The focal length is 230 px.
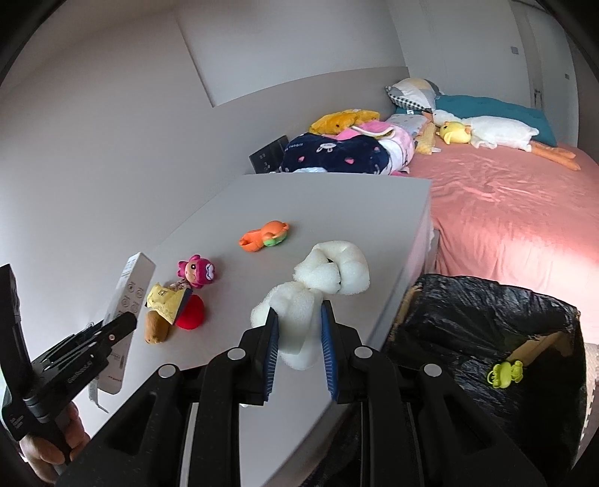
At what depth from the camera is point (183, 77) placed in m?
0.383

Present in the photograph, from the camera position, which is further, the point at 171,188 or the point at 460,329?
the point at 171,188

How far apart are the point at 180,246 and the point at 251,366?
42.0 cm

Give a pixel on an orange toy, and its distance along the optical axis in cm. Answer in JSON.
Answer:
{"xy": [264, 236], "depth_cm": 30.0}

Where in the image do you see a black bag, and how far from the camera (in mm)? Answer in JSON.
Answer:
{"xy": [468, 318], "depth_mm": 284}

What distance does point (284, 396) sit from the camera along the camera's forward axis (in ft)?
0.546

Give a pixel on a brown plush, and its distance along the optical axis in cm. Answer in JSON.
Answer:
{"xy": [157, 328], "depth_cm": 23.6}

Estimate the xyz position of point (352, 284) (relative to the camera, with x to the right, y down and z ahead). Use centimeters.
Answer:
(2.9, 1.8, 12.7)

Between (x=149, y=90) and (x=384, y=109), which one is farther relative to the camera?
(x=384, y=109)

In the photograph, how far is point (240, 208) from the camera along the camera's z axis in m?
0.450

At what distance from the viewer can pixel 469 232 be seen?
23.66 inches

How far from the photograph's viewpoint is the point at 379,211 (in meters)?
0.306

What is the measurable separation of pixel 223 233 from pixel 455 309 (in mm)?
413

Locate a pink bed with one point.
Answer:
[505,210]

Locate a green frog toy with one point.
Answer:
(505, 373)

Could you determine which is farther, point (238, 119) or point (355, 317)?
point (238, 119)

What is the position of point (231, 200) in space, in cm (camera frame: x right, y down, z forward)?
(-16.3, -11.9, 49.9)

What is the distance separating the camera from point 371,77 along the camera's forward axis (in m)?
1.116

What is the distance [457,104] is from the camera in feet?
3.643

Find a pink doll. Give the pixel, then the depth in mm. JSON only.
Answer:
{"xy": [197, 272], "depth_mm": 280}

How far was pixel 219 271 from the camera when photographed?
12.52 inches

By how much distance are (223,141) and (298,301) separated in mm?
577

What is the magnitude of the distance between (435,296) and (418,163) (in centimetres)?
85.5
